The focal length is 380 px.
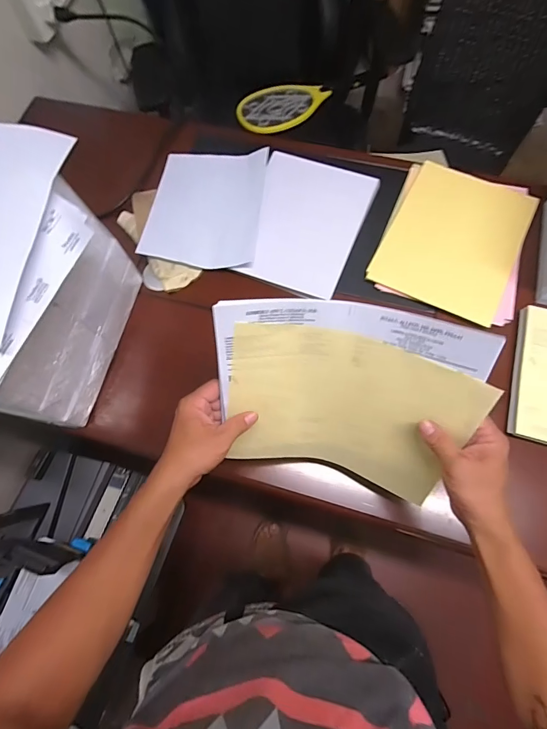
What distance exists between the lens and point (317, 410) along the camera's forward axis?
18.98 inches

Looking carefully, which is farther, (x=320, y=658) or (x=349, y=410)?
(x=349, y=410)

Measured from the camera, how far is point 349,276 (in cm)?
66.3

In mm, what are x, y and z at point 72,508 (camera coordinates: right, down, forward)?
(-492, 354, 940)

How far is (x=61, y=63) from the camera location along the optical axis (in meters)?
0.898

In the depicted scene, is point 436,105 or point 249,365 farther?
point 436,105

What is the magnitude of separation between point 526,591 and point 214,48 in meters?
1.573

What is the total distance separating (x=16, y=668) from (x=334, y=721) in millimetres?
241

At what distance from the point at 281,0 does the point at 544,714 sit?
5.481 ft

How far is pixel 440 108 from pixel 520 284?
812 mm

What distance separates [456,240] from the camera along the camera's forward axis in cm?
68.5

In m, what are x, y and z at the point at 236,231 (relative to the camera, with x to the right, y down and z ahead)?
(-0.067, -0.240, 0.694)

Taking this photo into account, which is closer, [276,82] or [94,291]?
[94,291]

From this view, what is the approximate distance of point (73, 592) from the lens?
0.334m

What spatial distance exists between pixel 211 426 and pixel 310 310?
166 millimetres

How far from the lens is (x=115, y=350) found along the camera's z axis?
657mm

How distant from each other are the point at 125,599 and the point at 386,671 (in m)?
0.244

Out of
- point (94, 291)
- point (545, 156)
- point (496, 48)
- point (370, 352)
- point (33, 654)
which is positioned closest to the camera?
point (33, 654)

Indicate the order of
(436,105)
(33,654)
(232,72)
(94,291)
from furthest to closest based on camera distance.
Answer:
1. (232,72)
2. (436,105)
3. (94,291)
4. (33,654)

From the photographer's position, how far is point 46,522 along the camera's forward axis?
0.903m

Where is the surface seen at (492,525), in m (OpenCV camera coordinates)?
(0.208, 0.153, 0.364)

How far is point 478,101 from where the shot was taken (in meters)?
1.108

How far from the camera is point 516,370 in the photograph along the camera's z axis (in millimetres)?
602
